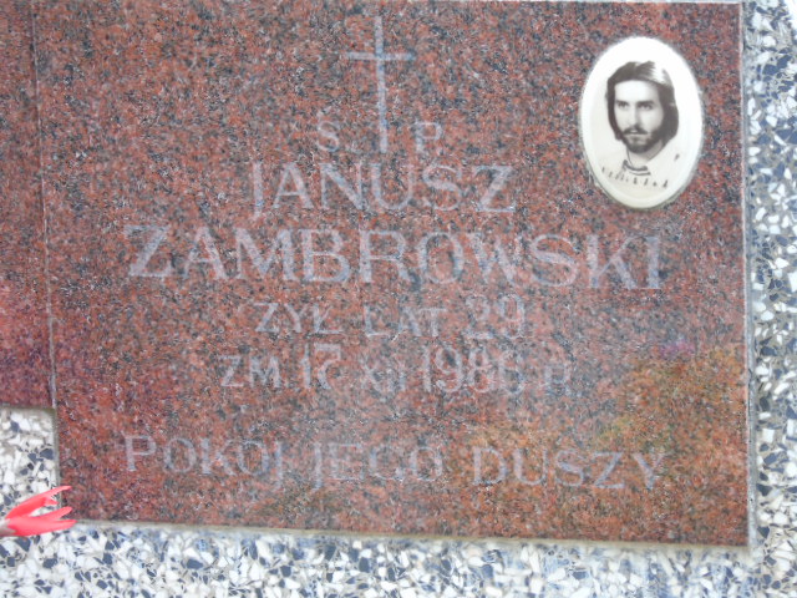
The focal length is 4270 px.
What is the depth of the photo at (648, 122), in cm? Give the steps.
Edges: (640, 36), (640, 209)
Actual span ~ 12.3 cm
Span in pixels = 209 - 36 = 173 px
Depth = focal length * actual span / span in pixels = 4270 * 12.3 / 173 = 303.6 cm
